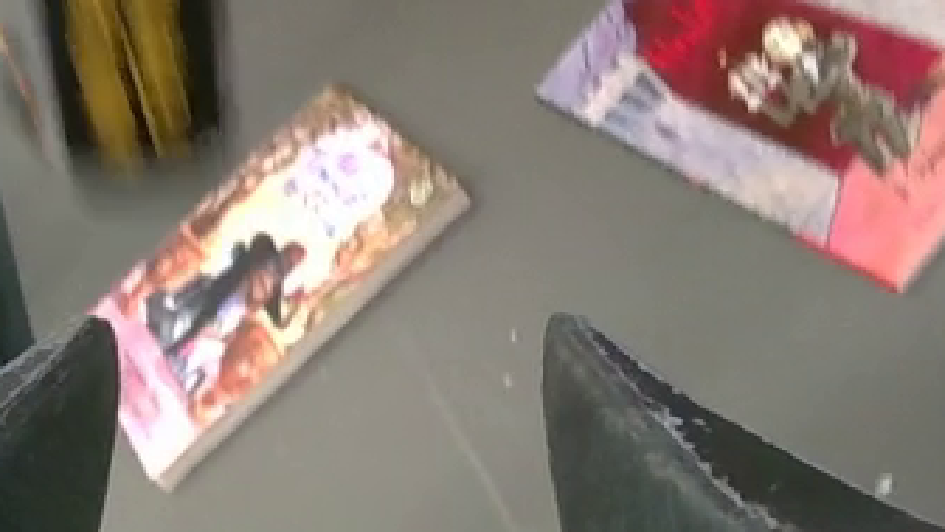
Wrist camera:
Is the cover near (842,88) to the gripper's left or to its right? Right.
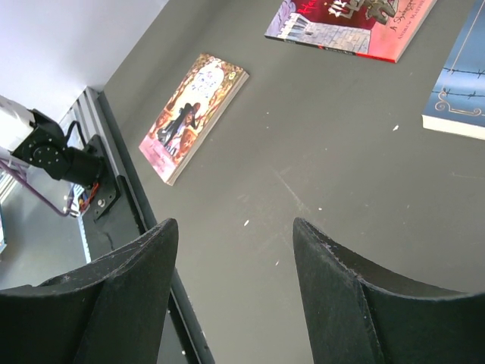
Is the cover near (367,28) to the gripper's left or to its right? Right.
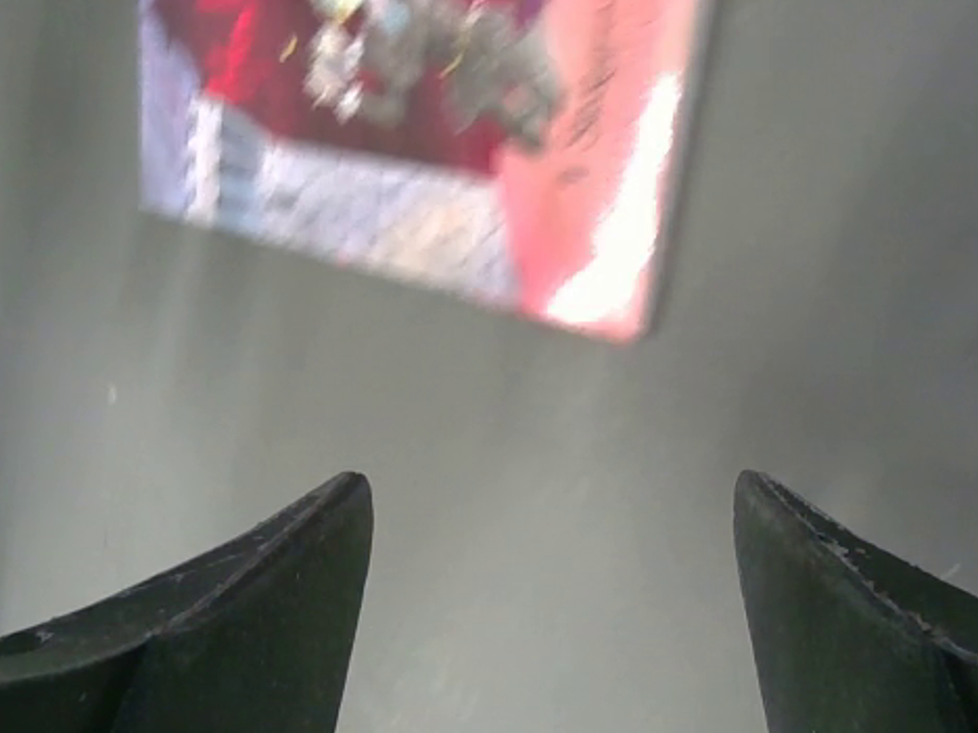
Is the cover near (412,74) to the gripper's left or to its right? Left.
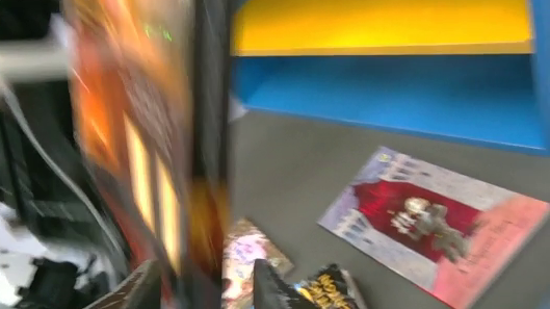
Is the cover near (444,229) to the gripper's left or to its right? Right.
